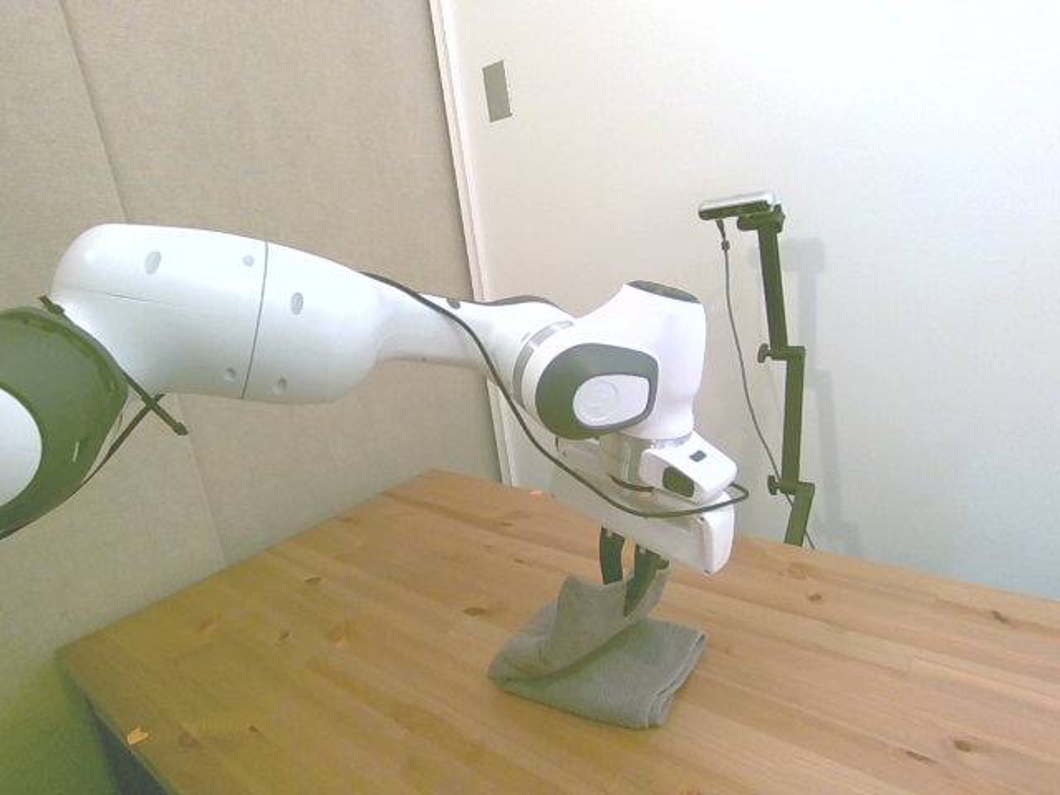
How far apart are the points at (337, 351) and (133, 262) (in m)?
0.123
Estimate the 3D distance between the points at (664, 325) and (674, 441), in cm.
10.9
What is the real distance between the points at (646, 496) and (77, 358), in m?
0.466
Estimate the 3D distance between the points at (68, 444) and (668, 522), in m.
0.471
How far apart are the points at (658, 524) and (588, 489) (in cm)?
8.4
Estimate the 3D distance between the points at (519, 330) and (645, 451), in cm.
15.6
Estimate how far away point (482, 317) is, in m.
0.602
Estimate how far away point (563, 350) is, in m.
0.519
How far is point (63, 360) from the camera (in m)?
0.335
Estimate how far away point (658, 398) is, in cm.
56.0
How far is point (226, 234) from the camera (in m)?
0.418
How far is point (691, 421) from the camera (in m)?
0.598
